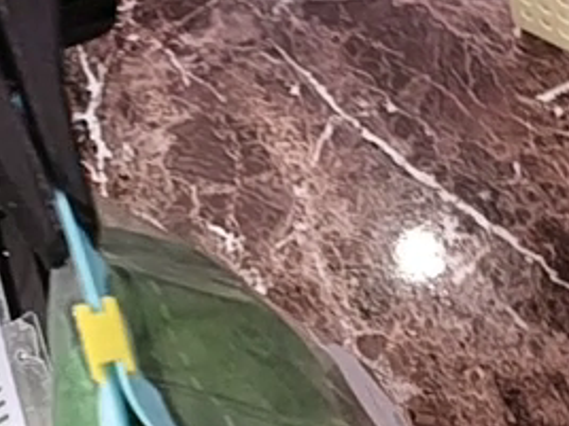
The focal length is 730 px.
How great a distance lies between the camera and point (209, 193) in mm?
482

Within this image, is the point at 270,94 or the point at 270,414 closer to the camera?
the point at 270,414

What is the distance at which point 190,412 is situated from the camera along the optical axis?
0.463 feet

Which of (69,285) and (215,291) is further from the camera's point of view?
(215,291)

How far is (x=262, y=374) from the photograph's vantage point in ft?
0.56

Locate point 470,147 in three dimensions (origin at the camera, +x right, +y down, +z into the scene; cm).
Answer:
(11.5, -4.0, 43.9)

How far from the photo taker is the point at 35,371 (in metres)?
0.45

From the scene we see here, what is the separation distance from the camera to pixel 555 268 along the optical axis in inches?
15.27

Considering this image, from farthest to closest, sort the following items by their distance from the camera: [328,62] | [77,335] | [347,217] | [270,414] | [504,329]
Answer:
[328,62] → [347,217] → [504,329] → [270,414] → [77,335]

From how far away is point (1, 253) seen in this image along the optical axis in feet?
1.68

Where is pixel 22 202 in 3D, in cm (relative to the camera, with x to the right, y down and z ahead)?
(-5.3, -0.2, 14.0)

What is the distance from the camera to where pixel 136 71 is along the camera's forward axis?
55.9 centimetres

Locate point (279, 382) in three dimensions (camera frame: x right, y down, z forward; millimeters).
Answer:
(-1, 42, 176)

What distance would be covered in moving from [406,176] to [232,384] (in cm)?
30.2

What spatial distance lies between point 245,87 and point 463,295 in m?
0.22

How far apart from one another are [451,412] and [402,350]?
0.146 feet

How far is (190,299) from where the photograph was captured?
0.17 meters

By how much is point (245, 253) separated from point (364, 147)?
0.332 ft

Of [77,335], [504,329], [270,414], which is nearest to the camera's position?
[77,335]

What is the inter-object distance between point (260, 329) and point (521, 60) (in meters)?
0.34

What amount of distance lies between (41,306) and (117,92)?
18.2 cm

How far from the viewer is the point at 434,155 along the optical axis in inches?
17.48

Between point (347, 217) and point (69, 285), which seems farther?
point (347, 217)
